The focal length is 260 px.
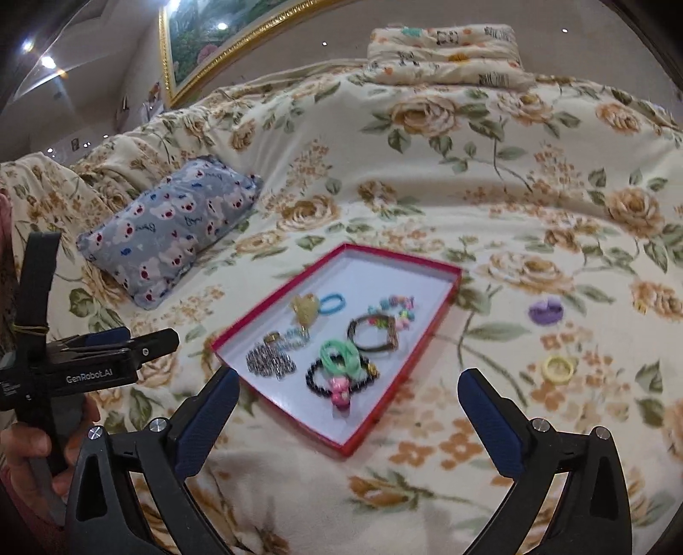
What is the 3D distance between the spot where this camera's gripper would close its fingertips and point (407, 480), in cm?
11.3

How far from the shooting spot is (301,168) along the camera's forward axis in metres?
0.676

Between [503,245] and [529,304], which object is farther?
[503,245]

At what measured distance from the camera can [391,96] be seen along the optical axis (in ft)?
1.703

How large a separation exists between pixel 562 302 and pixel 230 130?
3.572 feet

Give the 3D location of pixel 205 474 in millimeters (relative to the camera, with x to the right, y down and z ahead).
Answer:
(-139, 179, 186)

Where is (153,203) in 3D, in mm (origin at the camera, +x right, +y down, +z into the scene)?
(-532, -246, 547)

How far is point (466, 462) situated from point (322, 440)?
11.4 centimetres

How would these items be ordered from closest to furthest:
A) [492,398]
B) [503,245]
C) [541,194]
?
[492,398] → [503,245] → [541,194]

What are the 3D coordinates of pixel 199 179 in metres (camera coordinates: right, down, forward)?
(-0.448, -0.348, 0.658)

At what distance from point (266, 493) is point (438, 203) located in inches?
24.55

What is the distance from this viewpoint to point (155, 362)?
0.355 metres

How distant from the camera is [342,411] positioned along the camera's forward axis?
23.0 cm

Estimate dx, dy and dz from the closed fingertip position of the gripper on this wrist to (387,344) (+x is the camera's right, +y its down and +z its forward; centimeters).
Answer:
(4.3, 1.8, 14.5)

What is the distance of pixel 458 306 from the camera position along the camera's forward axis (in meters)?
0.323

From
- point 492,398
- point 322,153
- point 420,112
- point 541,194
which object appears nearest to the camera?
point 492,398

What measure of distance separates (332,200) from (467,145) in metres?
0.371

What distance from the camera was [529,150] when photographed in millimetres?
427

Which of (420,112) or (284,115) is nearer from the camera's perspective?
(420,112)

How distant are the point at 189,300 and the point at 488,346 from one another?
55.8 centimetres

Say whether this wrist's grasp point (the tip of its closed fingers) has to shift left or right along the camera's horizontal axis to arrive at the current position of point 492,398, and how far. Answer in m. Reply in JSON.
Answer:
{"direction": "right", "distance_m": 0.052}

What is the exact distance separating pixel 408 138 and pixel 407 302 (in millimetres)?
445

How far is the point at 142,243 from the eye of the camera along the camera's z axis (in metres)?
0.506

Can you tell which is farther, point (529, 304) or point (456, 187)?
point (456, 187)

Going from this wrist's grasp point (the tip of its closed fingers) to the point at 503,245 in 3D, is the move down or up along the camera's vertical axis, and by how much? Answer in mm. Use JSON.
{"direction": "up", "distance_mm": 122}

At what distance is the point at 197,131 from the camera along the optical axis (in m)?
0.747

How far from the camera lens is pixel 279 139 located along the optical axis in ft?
2.273
